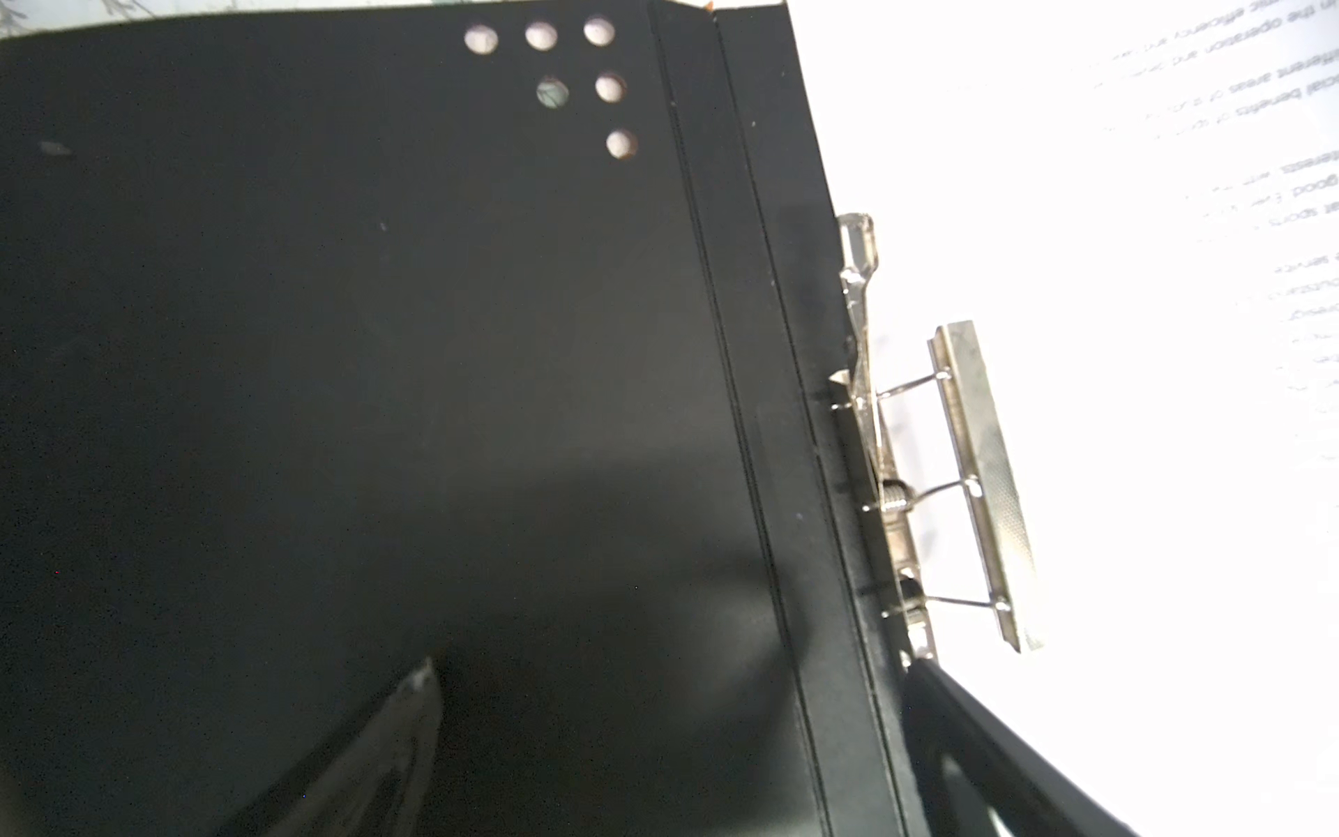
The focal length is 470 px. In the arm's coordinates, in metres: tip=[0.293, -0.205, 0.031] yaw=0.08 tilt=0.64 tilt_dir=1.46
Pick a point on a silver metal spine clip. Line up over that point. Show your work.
Silver metal spine clip: at (971, 471)
Where the gripper would land: (657, 666)
Offset right in the picture ≈ 0.066 m
Offset up in the picture ≈ 0.040 m
Picture right, in the arm's axes = (cos(yaw), sin(yaw)) = (cos(0.08), sin(0.08)) = (0.997, 0.080)
Picture up, in the arm's axes = (-sin(yaw), cos(yaw)) = (-0.080, 0.997)
Move = offset right × picture right + offset up × picture up = 0.066 × (0.997, 0.080) + 0.040 × (-0.080, 0.997) = (0.063, 0.045) m
New position = tip + move = (0.293, -0.205) + (0.063, 0.045) = (0.356, -0.160) m
Length of the move = √(0.063² + 0.045²) = 0.077 m
Lined up to begin with (within 0.02 m)? 0.077 ≥ 0.02, so no
